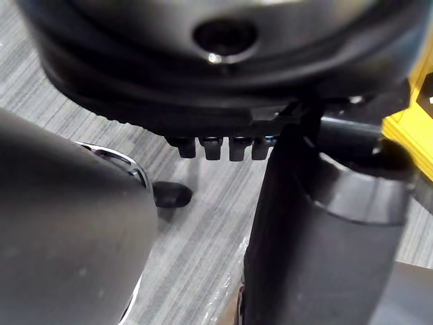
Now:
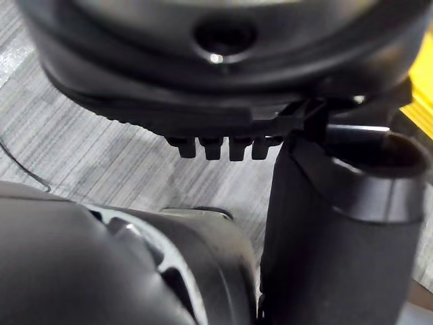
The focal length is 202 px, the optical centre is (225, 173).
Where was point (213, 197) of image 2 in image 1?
[176, 172]
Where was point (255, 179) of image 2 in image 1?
hidden
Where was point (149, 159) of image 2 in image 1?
[108, 135]
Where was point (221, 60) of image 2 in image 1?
moved
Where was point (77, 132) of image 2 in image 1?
[31, 108]
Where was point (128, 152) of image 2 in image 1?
[87, 128]
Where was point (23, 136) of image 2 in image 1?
out of view
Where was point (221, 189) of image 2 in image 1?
[184, 164]
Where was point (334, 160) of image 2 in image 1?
on the gripper
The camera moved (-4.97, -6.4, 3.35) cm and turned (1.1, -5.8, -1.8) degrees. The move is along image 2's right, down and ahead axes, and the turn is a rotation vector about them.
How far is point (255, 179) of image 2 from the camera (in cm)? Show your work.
In image 1: hidden, so can't triangulate
Depth: about 59.4 cm
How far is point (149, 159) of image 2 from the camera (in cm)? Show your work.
In image 1: (108, 135)
Lens distortion: small
Without the rotation = (108, 135) rotated by (-1.1, 5.8, 1.8) degrees = (135, 138)
Parallax in y = 138 - 159 = -21 px
Pixels from centre = 138 - 173 = -35 px
Depth = (focal length * move down - pixels from centre * move ahead) / parallax = (202 * (-6.4) - (-35) * 3.35) / (-21) = (-1292.8 - (-117.25)) / (-21) = -1175.55 / (-21) = 56.0 cm
